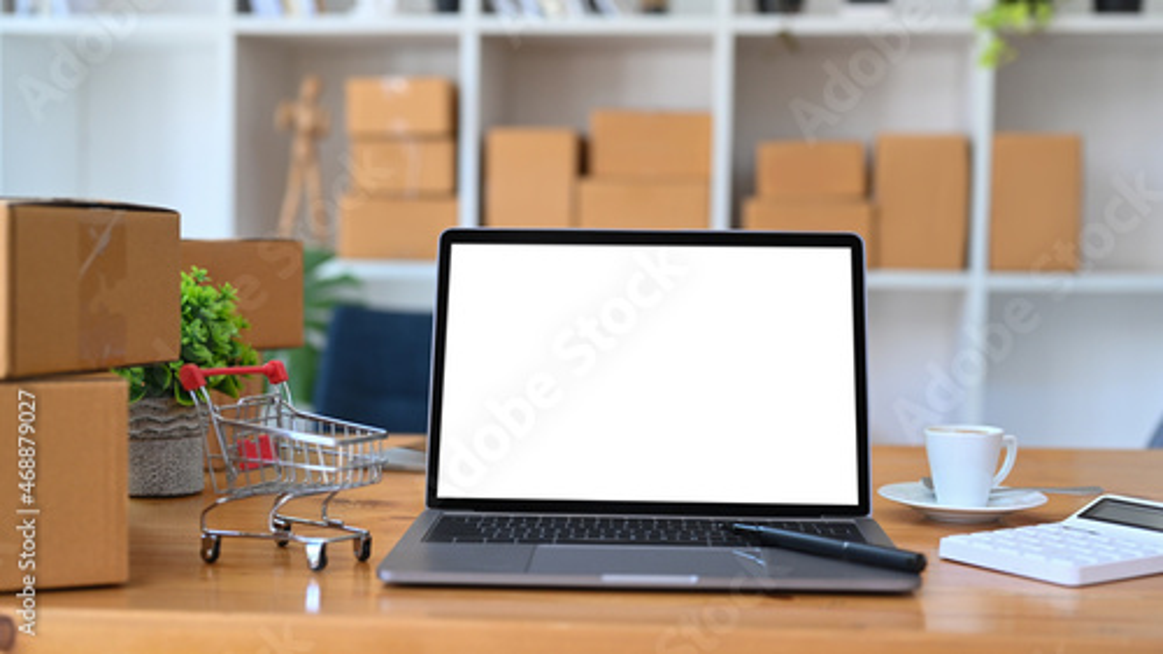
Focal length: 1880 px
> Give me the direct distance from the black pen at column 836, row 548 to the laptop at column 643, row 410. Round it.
0.2 metres
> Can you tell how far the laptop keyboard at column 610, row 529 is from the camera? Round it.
1.2 metres
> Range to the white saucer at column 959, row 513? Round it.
1.3 metres
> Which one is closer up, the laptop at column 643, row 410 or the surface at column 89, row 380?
The surface at column 89, row 380
